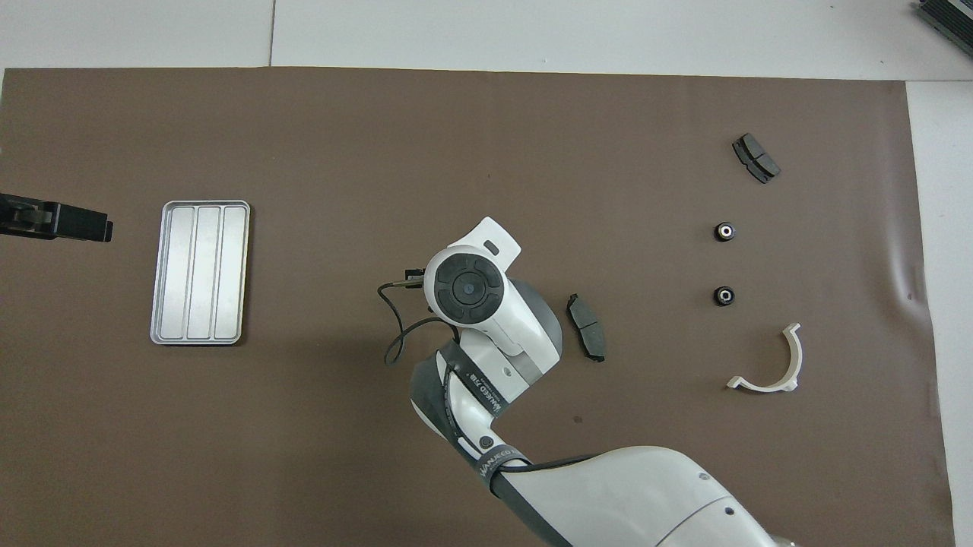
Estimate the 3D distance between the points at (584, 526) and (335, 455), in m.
0.535
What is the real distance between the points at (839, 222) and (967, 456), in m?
0.428
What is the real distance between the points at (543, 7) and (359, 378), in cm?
73.9
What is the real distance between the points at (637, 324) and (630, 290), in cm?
5.9
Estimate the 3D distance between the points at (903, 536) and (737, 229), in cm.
54.9
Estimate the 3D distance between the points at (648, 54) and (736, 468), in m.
0.730
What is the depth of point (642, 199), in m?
0.900
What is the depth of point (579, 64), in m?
0.936
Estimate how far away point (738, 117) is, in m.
0.922
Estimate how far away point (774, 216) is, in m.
0.895
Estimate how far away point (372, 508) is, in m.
0.824
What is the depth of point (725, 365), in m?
0.861
